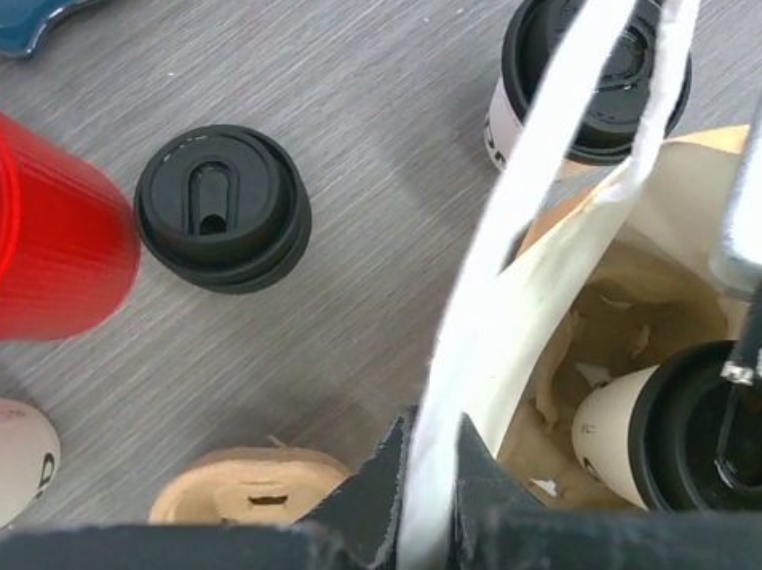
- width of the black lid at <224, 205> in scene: 9.0 cm.
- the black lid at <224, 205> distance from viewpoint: 32.1 cm.
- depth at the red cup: 25.7 cm.
